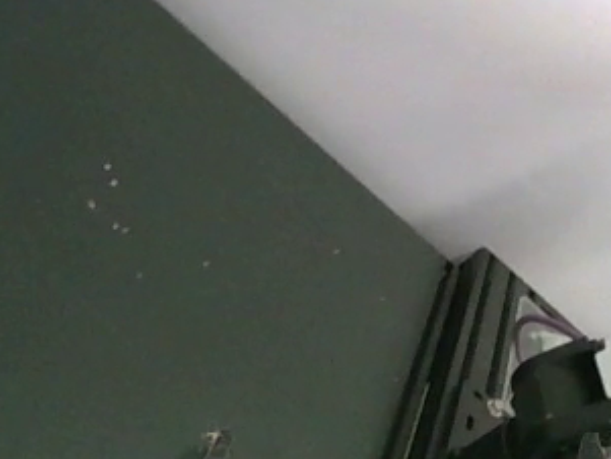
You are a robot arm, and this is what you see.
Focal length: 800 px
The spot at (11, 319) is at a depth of 17.9 inches.
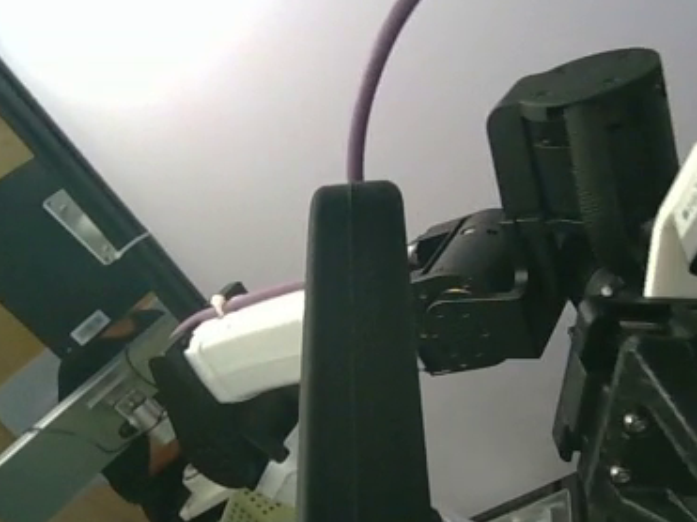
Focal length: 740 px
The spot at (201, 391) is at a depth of 19.4 inches.
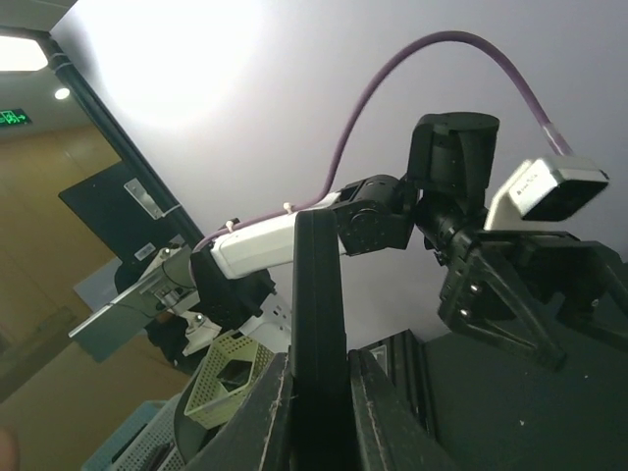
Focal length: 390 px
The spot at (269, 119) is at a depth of 28.9 inches.
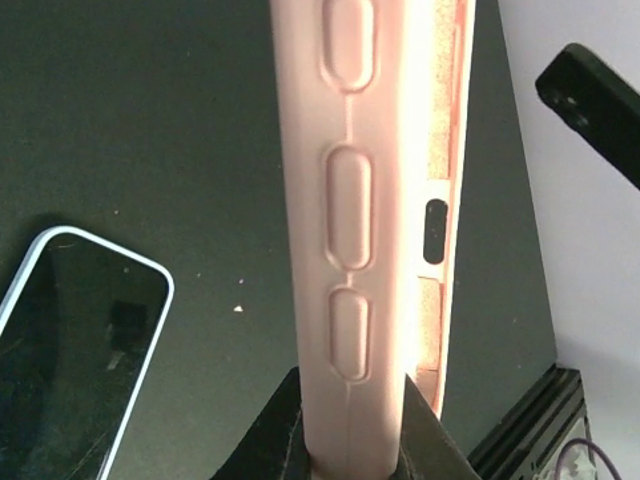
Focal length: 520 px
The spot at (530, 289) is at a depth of 26.4 inches.
